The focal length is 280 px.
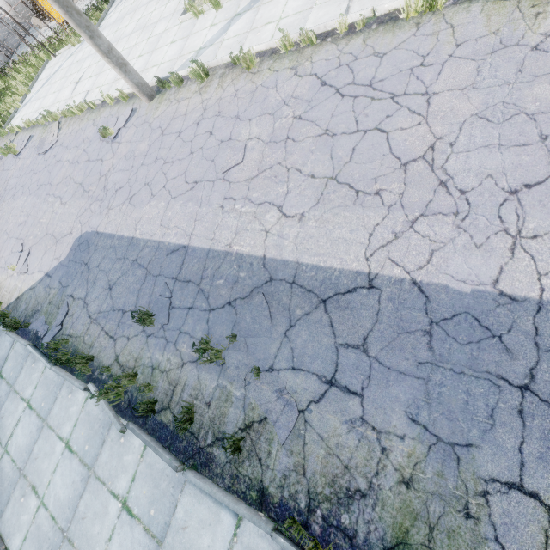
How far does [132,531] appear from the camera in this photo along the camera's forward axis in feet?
13.6

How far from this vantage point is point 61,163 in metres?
10.8

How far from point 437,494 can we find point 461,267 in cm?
248

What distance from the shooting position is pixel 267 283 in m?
4.58

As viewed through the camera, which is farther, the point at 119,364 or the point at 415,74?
the point at 119,364

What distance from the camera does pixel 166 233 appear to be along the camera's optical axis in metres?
6.28

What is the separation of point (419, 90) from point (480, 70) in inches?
32.2

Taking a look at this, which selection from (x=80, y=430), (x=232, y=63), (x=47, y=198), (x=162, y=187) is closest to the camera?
(x=80, y=430)

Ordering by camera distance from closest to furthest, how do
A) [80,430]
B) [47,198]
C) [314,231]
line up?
1. [314,231]
2. [80,430]
3. [47,198]

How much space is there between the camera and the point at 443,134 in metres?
4.09

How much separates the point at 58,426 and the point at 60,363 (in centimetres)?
127

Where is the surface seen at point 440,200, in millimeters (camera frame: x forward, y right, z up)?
(3773, 2270, 1020)

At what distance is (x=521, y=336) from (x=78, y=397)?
24.6 feet

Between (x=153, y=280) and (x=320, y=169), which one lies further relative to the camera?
(x=153, y=280)

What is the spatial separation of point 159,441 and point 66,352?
351 centimetres

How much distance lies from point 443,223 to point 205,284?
156 inches

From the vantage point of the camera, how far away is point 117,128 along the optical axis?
9.53 meters

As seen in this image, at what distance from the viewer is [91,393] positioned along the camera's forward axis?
5578mm

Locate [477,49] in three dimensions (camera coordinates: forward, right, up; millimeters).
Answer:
(4312, 3174, 3538)

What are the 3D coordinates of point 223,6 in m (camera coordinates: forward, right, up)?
(9.06, -1.69, 8.85)

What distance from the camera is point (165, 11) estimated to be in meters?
11.5

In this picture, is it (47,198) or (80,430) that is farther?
(47,198)

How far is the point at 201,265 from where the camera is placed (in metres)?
5.42
